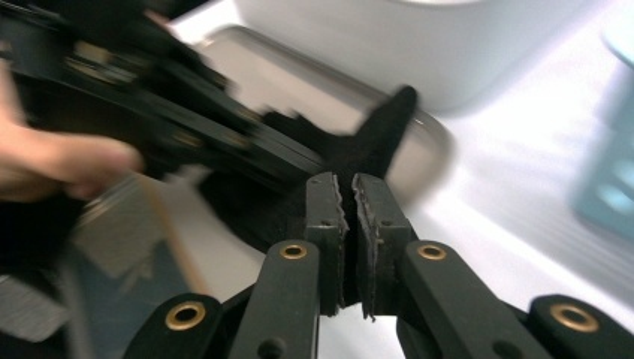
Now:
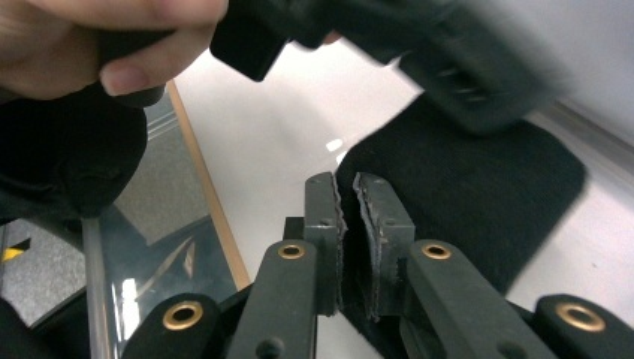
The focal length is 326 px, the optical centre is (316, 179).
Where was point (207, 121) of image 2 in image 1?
hidden
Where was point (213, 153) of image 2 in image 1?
hidden
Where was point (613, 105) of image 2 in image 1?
[389, 80]
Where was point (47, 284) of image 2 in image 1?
out of view
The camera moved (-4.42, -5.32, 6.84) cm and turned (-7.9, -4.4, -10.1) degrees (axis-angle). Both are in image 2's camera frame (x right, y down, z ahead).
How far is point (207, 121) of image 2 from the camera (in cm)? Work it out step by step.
Same point in image 1: hidden, so can't triangulate
Estimated depth ≈ 20.6 cm
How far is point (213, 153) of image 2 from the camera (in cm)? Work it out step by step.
Same point in image 1: hidden, so can't triangulate
Estimated depth ≈ 19.0 cm
